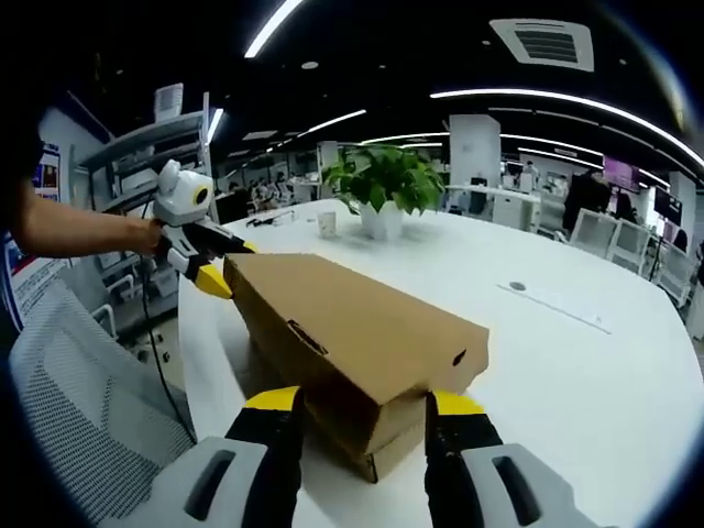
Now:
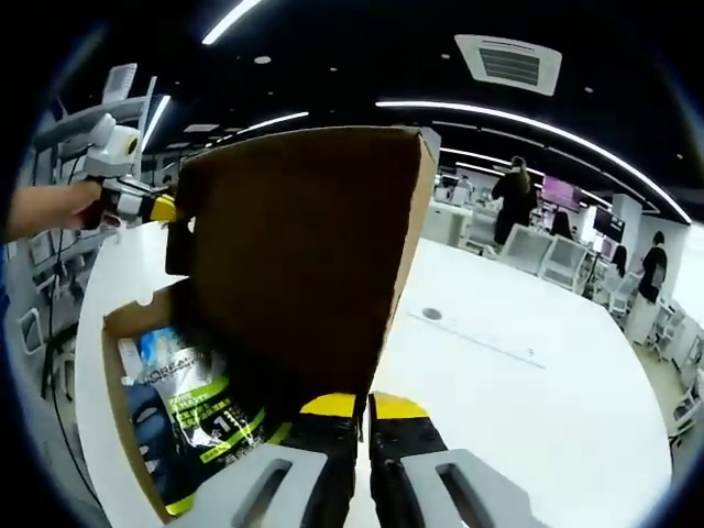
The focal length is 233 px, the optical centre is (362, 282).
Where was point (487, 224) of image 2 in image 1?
[555, 211]
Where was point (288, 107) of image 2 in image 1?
[345, 106]
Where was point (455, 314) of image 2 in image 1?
[537, 286]
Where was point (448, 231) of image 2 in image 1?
[519, 219]
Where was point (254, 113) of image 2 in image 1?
[312, 116]
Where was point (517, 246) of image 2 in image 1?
[585, 232]
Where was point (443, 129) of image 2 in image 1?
[501, 115]
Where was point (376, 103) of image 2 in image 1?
[431, 95]
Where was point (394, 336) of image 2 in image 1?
[489, 302]
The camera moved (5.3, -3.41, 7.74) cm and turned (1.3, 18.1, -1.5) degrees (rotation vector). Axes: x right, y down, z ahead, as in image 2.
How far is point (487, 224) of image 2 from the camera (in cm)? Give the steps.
Same point in image 1: (555, 211)
Lens distortion: too large to triangulate
Depth by eye ≈ 260.7 cm
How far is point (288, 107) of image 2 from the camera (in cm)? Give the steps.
Same point in image 1: (345, 106)
Lens distortion: too large to triangulate
Depth by eye ≈ 376.9 cm
